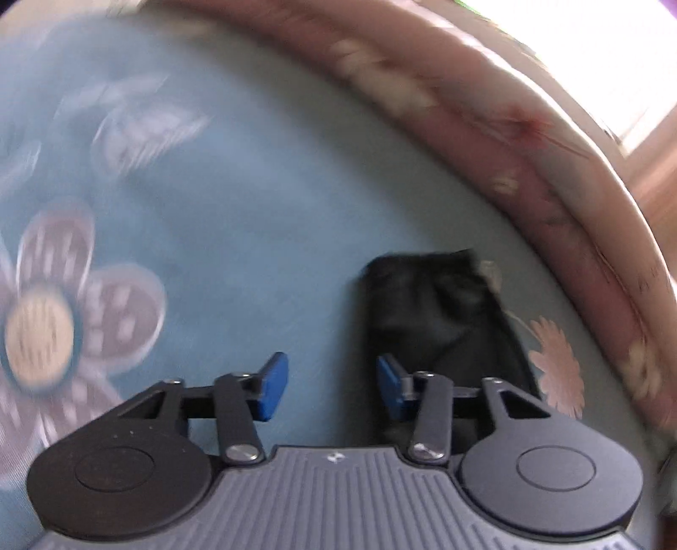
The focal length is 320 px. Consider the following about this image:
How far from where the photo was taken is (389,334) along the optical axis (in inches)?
7.18

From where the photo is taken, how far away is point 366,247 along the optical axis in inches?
10.11

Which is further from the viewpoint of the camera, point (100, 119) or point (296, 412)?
point (100, 119)

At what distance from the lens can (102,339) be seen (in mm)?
129

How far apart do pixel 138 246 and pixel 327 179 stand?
0.179 meters

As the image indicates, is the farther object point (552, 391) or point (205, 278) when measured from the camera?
point (552, 391)

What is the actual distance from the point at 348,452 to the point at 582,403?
42.5 cm

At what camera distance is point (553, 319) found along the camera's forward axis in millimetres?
366

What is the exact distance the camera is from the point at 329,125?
1.135 feet

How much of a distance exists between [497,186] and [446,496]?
0.466 meters

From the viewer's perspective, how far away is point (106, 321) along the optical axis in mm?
135

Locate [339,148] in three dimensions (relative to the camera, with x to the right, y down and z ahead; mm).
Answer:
(-1, -148, 325)

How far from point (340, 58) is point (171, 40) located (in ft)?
0.912

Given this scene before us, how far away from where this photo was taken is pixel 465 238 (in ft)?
1.139

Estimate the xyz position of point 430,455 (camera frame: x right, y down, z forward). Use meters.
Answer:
(0.020, 0.038, 0.059)

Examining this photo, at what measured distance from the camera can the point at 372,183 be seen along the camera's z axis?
1.029ft

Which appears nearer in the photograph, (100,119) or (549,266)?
(100,119)

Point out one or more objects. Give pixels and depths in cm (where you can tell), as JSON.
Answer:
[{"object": "black garment", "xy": [440, 321]}, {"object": "pink floral quilt", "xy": [529, 139], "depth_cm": 36.1}]
